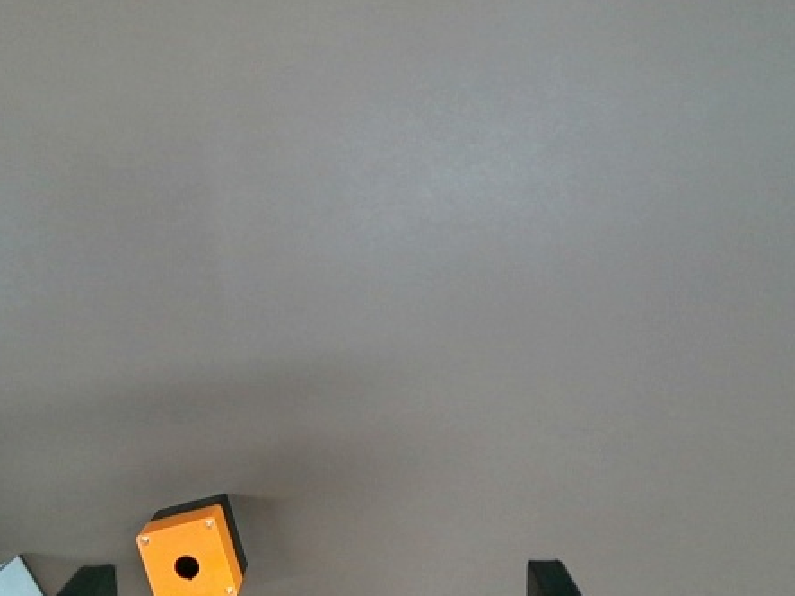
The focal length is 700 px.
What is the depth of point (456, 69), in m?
0.625
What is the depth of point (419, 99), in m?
0.628
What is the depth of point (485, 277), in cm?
64.4
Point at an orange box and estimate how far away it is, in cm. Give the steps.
Position in the image: (194, 562)
Edges: (146, 569), (239, 542)
Apparent span = sqrt((239 - 146)^2 + (569 - 542)^2) = 97 px
Actual span ≈ 8.3 cm
Depth = focal length * actual span / apparent span = 700 * 8.3 / 97 = 59.9 cm
